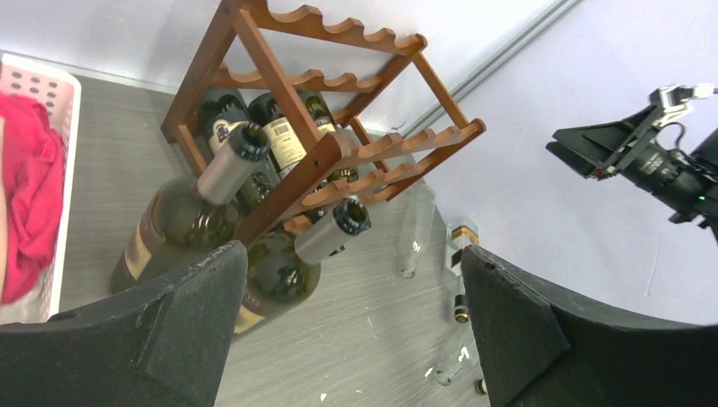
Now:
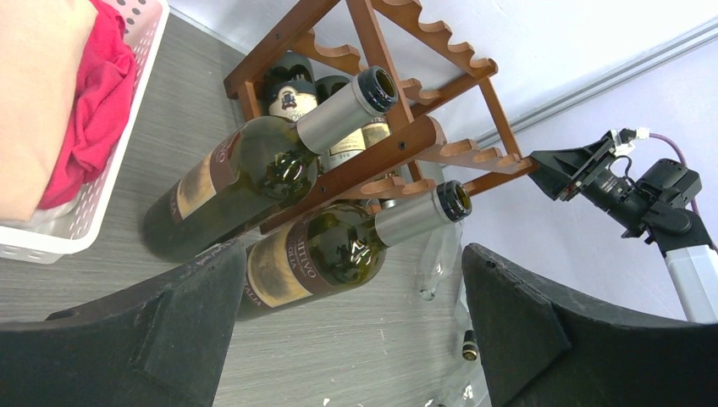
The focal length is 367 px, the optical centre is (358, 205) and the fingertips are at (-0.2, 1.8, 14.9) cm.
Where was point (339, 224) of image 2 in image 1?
[270, 252]
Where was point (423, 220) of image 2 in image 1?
[330, 239]
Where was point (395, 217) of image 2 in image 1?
[309, 240]
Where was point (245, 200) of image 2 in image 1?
[178, 255]
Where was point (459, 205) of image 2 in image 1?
[352, 222]
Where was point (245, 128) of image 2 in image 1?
[158, 194]
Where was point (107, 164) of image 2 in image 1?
[55, 248]
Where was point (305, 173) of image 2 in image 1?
[224, 218]
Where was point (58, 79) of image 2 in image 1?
out of view
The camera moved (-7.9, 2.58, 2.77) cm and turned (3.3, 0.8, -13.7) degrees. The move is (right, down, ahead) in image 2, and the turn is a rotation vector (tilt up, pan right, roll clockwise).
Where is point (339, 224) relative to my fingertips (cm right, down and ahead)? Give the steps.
Same point in image 1: (270, 252)
Lens distortion: small
Corrected for the turn = (270, 252) rotated by (-3.3, -0.8, 13.7) degrees = (253, 251)
Parallax in x = 253 − 339 = -86 px
Pixels from centre = 253 − 358 = -105 px
Depth = (focal length × move right − pixels from centre × move ahead) / parallax = (367 × (-7.9) − (-105) × 2.77) / (-86) = (-2899.3 − (-290.85)) / (-86) = -2608.45 / (-86) = 30.3 cm
Right of the camera = (x − centre x) × depth / focal length = (339 − 358) × 30.3 / 367 = -1.6 cm
Down from the camera = (y − centre y) × depth / focal length = (224 − 205) × 30.3 / 367 = 1.6 cm
From the fingertips = (right, down, depth) − fingertips = (-1.6, 1.6, 30.3) − (-0.2, 1.8, 14.9) = (-1.4, -0.2, 15.4) cm
Between the fingers? no
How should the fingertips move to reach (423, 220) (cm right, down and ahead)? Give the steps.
Same point in image 1: (330, 239)
Lens distortion: small
Corrected for the turn = (330, 239) rotated by (-3.3, -0.8, 13.7) degrees = (315, 252)
Parallax in x = 315 − 423 = -108 px
Pixels from centre = 315 − 358 = -43 px
Depth = (focal length × move right − pixels from centre × move ahead) / parallax = (367 × (-7.9) − (-43) × 2.77) / (-108) = (-2899.3 − (-119.11)) / (-108) = -2780.19 / (-108) = 25.7 cm
Right of the camera = (x − centre x) × depth / focal length = (423 − 358) × 25.7 / 367 = 4.6 cm
Down from the camera = (y − centre y) × depth / focal length = (220 − 205) × 25.7 / 367 = 1.1 cm
From the fingertips = (right, down, depth) − fingertips = (4.6, 1.1, 25.7) − (-0.2, 1.8, 14.9) = (4.8, -0.7, 10.8) cm
Between the fingers? no
